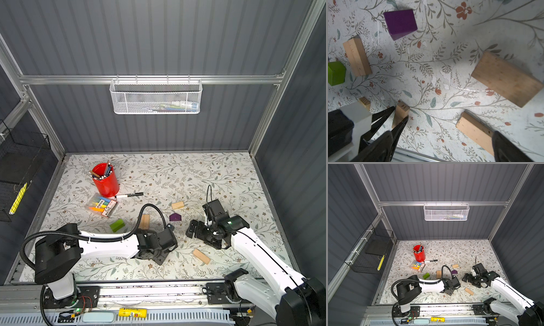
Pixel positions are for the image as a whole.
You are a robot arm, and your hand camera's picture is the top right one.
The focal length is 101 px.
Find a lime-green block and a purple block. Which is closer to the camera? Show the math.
Lime-green block: at (335, 73), depth ~ 27.0 cm
Purple block: at (400, 22), depth ~ 14.9 cm
Depths: 14.9 < 27.0
Closer: purple block
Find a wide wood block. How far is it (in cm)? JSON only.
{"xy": [505, 78], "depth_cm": 10.2}
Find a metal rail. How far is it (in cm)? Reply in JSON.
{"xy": [428, 160], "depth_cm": 24.3}
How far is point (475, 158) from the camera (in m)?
0.183
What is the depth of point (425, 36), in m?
0.157
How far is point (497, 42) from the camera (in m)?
0.121
